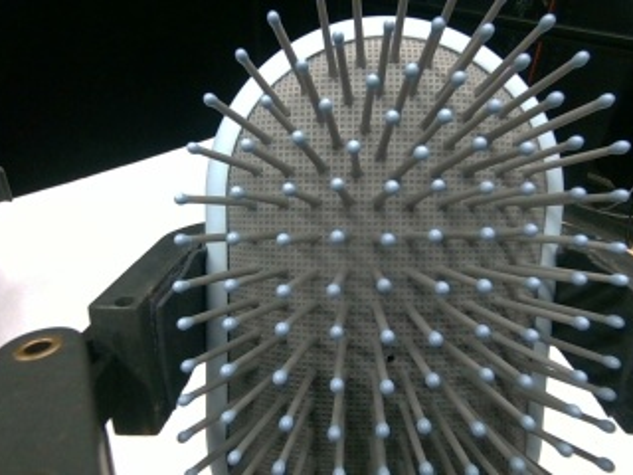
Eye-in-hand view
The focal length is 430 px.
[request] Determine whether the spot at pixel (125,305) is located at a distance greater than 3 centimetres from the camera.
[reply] Yes.
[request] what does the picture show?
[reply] a close-up of a hairbrush between dark gripper fingers, with its bristles pointing toward the camera.
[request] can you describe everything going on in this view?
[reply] a paddle hairbrush with a pale blue rim faces the camera, its many ball-tipped bristles fanning out. dark gripper parts show at the left and right sides. behind it there's a bright white surface, with a mostly black background above.
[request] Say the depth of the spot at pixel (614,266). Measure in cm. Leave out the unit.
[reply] 7.5
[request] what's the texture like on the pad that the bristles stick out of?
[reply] it's grey with a fine grid of tiny dots all over it.
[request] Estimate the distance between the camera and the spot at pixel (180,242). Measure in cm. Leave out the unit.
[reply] 8.6
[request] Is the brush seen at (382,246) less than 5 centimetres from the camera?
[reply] No.
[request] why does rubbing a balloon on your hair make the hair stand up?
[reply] rubbing moves electrons between them, so the strands end up with the same charge and push each other apart.
